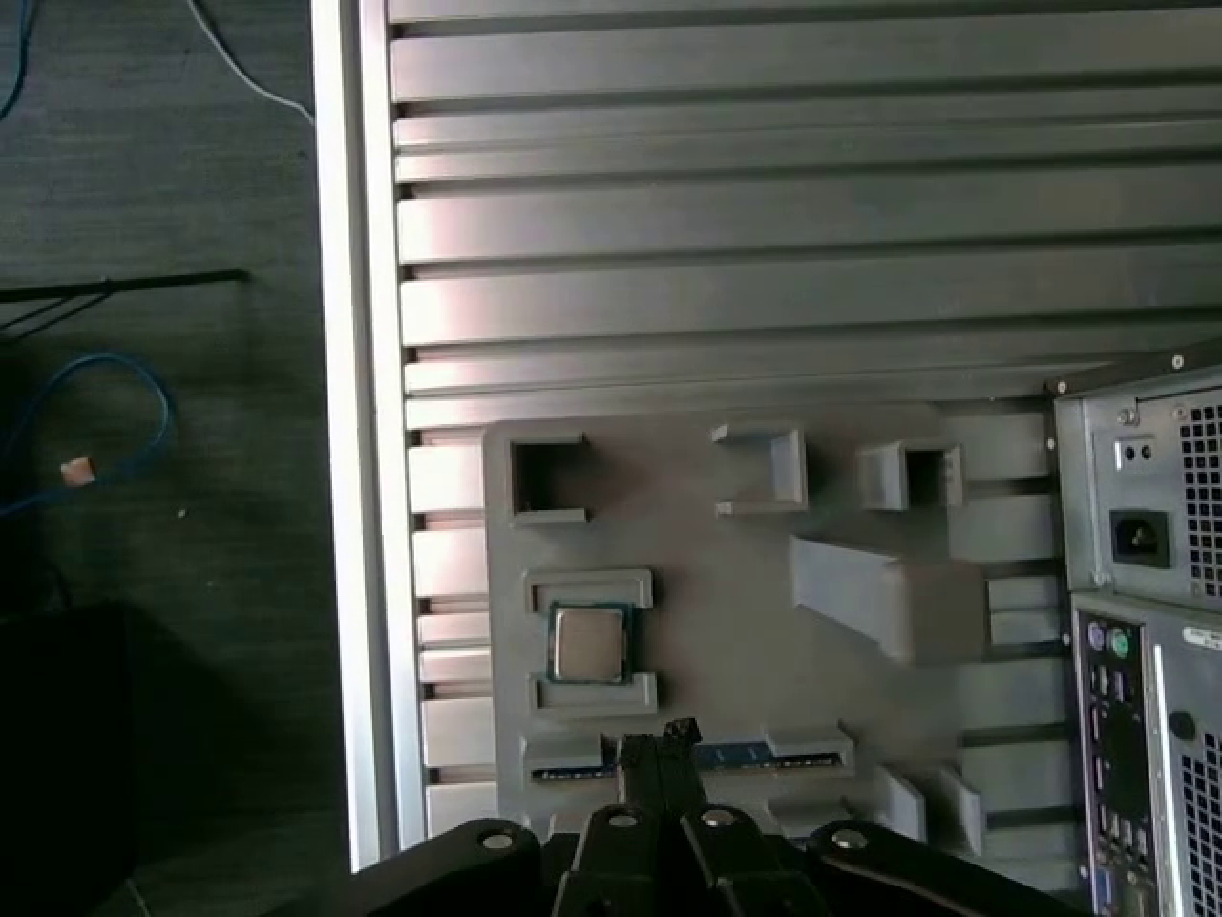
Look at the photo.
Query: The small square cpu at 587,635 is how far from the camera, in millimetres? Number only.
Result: 339
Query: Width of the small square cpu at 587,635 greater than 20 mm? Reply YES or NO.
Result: YES
